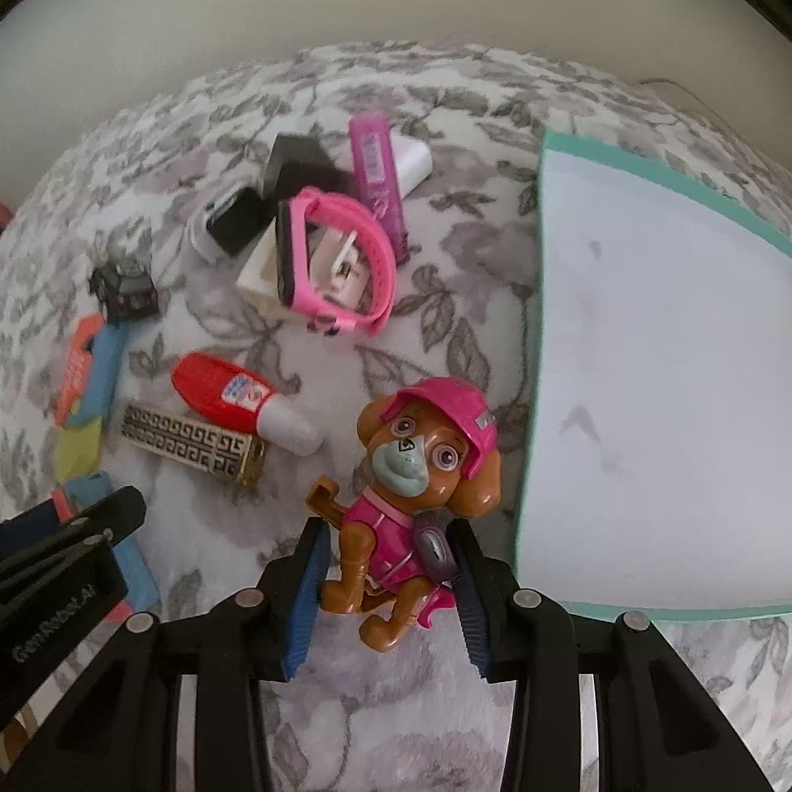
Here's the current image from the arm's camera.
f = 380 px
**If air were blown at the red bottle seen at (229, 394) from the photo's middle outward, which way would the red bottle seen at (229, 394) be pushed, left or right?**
left

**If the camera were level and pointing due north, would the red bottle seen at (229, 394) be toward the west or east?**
west

